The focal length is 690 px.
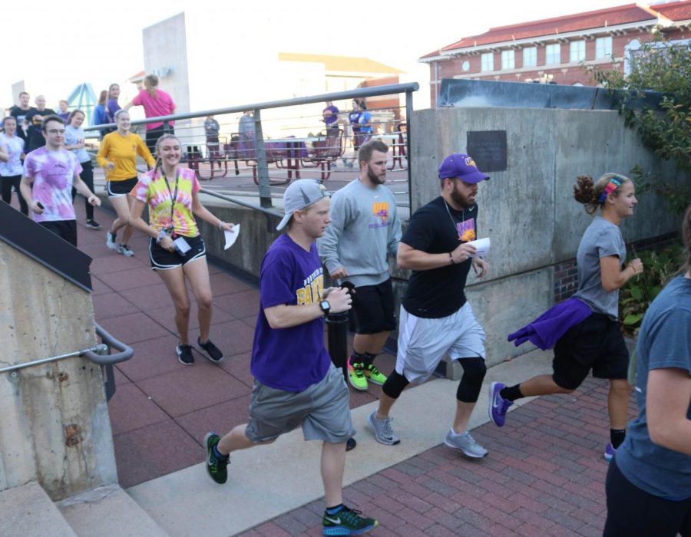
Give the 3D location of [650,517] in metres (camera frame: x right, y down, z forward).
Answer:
(0.95, 0.78, 2.14)

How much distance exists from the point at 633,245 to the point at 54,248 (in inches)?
264

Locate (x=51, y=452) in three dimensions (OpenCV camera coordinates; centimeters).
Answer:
(-157, 98, 367)

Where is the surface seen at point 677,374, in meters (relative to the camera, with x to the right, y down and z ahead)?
(0.94, 0.30, 1.94)

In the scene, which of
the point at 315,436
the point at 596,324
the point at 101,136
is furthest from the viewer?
the point at 101,136

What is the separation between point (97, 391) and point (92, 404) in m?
0.07

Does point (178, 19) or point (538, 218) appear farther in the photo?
point (178, 19)

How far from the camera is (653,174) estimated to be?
8273mm

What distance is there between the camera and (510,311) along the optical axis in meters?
6.40

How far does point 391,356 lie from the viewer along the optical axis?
641cm

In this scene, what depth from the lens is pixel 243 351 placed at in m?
6.24

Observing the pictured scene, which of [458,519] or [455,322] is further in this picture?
[455,322]

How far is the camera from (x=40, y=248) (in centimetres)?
353

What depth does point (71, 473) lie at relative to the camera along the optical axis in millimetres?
3750

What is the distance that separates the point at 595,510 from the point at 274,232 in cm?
472

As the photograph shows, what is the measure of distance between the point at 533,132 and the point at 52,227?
189 inches

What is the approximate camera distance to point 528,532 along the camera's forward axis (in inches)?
142

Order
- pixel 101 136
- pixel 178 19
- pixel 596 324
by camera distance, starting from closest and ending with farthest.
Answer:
pixel 596 324, pixel 101 136, pixel 178 19

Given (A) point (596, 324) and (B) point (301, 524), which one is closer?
(B) point (301, 524)

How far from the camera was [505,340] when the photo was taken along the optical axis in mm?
6340

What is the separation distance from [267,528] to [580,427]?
248 cm

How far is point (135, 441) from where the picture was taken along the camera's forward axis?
4.61m

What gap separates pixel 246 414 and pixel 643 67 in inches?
246
